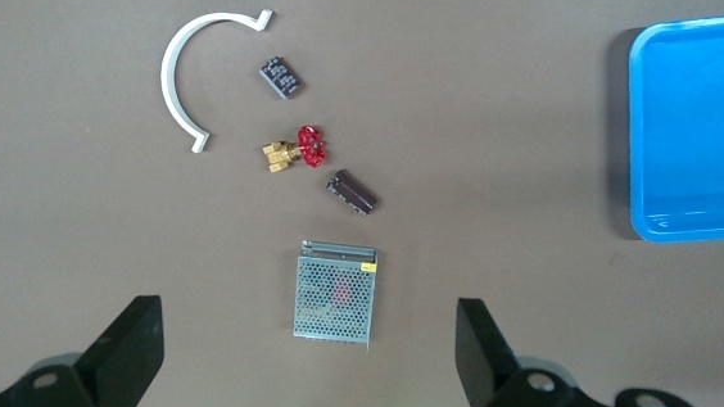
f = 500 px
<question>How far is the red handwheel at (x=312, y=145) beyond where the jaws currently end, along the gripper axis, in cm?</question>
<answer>43.7 cm.</answer>
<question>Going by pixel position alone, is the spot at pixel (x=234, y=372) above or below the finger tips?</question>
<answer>Below.</answer>
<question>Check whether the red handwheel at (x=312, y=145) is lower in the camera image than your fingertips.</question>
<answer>No.</answer>
